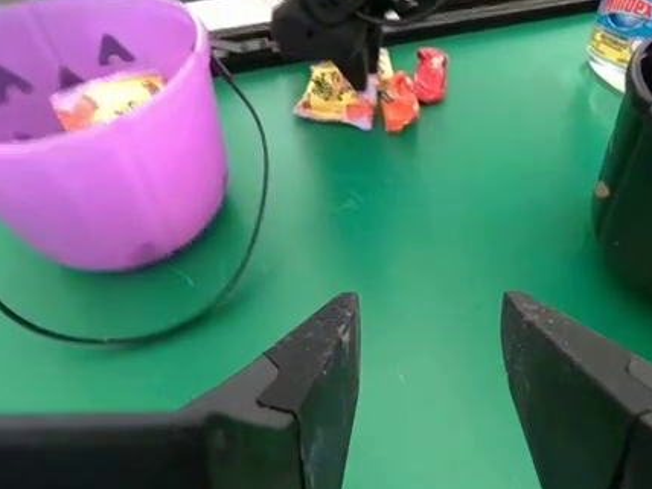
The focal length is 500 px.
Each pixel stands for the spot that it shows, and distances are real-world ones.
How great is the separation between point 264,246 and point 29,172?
15.8 centimetres

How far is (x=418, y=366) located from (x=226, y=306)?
5.36 inches

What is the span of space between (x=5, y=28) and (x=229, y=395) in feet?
1.292

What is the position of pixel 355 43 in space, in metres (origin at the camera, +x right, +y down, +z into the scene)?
(0.022, -0.142, 0.345)

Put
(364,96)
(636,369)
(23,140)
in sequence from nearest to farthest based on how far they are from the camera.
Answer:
(636,369) → (23,140) → (364,96)

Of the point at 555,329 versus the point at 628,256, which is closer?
the point at 555,329

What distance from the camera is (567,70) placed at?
49.8 cm

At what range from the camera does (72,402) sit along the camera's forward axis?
31.5 centimetres

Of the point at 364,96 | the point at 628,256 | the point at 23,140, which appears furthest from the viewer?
the point at 364,96

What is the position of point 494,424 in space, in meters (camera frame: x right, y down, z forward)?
(0.097, 0.104, 0.278)

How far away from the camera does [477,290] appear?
33.6 cm

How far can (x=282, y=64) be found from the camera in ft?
1.773

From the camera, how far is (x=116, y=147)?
272 millimetres

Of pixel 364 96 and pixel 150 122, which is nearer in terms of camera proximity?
pixel 150 122

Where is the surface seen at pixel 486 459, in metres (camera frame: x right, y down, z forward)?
(0.089, 0.119, 0.266)

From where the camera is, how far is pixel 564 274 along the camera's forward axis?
33.6cm

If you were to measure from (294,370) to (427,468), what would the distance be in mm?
231

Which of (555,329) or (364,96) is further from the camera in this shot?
(364,96)

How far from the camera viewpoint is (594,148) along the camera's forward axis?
0.418 metres

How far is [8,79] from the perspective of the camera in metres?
0.372

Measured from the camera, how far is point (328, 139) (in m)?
0.454

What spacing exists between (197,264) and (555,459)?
0.323 m

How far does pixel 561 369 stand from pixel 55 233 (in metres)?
0.312
